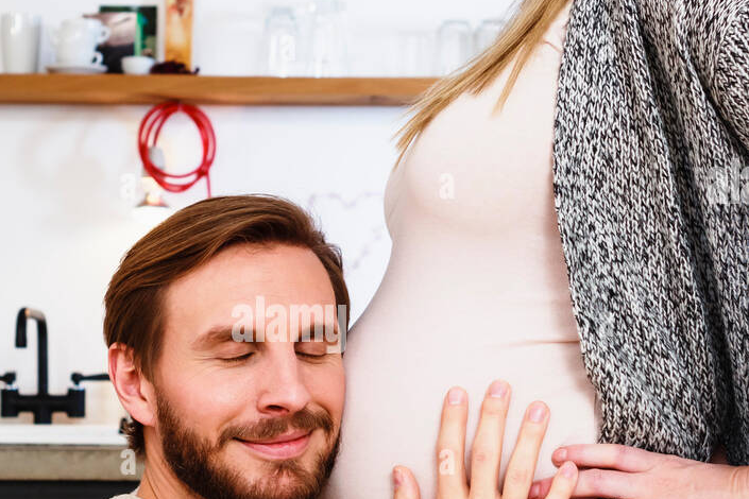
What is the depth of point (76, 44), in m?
2.50
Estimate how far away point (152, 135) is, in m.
2.60
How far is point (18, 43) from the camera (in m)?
2.52
